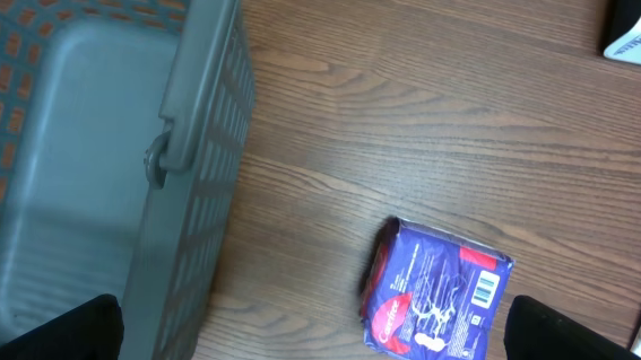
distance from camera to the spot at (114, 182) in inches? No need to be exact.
16 inches, roughly.
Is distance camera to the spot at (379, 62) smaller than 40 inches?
yes
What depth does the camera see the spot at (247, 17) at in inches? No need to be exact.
Somewhere near 17 inches.
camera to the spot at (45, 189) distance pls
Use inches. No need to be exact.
About 16 inches.
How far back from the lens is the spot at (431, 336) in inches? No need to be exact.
Around 14 inches.
